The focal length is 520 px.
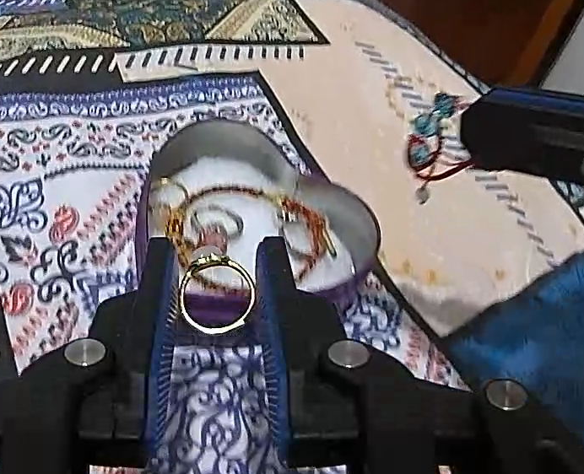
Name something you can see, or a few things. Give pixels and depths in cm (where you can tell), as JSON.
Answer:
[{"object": "gold ring", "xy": [216, 297]}, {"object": "heart-shaped purple tin", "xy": [348, 246], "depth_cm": 21.2}]

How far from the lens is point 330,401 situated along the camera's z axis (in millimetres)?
81

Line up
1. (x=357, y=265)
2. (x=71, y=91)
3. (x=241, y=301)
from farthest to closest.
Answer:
(x=71, y=91)
(x=357, y=265)
(x=241, y=301)

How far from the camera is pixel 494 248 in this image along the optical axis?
0.27 metres

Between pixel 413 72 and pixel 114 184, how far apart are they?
0.23 meters

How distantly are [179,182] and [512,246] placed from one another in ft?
0.59

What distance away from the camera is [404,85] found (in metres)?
0.34

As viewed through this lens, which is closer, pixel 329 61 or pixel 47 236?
pixel 47 236

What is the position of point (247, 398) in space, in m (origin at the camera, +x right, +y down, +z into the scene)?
(-0.015, 0.060, 0.185)

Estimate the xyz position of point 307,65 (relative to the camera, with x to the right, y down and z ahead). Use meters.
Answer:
(0.012, -0.113, 0.331)

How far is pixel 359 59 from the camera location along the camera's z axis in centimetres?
35.3

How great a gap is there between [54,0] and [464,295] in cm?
39.0

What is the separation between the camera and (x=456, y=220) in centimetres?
27.7

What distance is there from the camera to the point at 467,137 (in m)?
0.13

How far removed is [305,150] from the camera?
0.28 m

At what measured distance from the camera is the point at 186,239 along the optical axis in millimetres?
194

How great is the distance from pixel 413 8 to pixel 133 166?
165.0 cm
